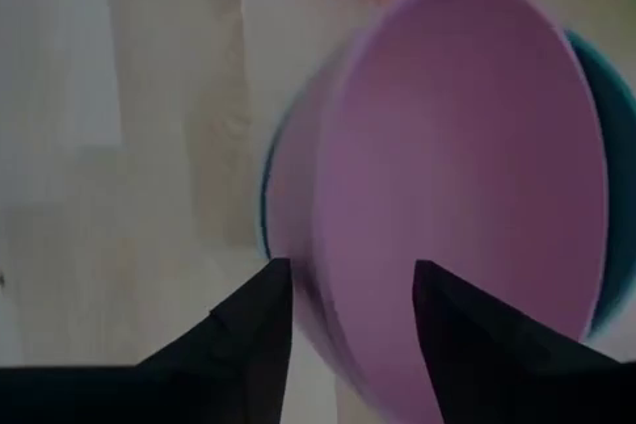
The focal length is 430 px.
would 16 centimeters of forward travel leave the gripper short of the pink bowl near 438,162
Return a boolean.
False

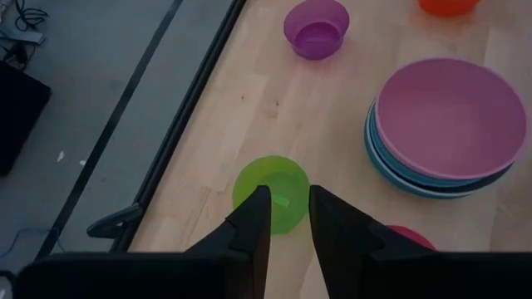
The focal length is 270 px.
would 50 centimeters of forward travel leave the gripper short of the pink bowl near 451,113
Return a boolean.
False

